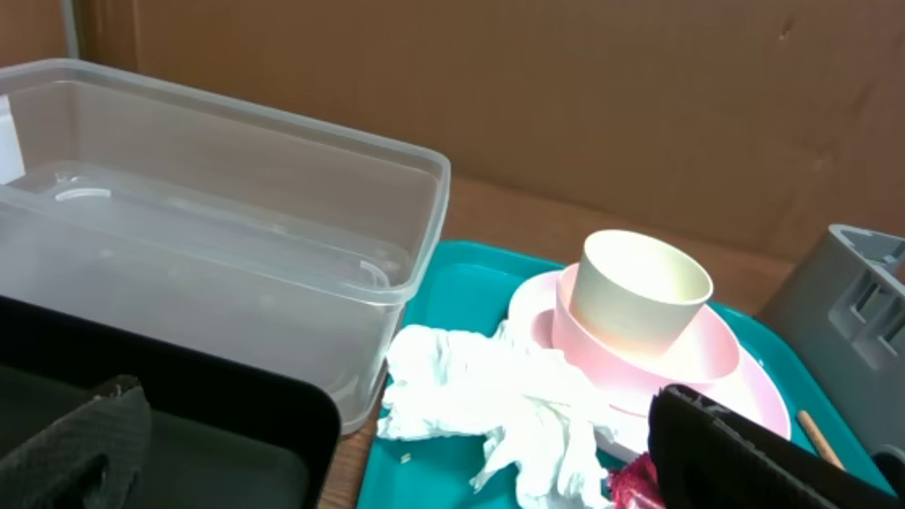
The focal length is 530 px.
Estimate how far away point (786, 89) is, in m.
0.516
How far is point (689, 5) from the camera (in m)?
0.499
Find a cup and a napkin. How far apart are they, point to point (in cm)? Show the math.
Cup: pixel (635, 291), depth ≈ 29.0 cm
Napkin: pixel (498, 403), depth ≈ 26.9 cm
Offset across the image ≈ 9.7 cm
Depth offset = 29.0 − 26.9 = 2.1 cm
Distance = √(offset across the image² + depth offset²) = √(9.7² + 2.1²) = 9.9 cm
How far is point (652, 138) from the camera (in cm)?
56.3
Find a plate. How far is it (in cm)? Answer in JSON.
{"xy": [758, 391], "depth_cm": 35.6}
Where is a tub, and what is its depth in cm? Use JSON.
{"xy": [176, 202], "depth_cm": 44.7}
